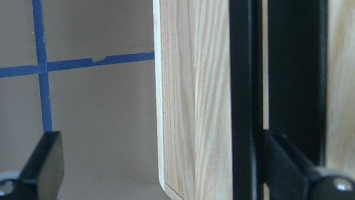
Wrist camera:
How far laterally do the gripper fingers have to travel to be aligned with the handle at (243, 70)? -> right by 3.4 cm
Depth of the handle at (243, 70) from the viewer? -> 13.8 cm
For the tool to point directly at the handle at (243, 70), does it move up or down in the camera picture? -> up
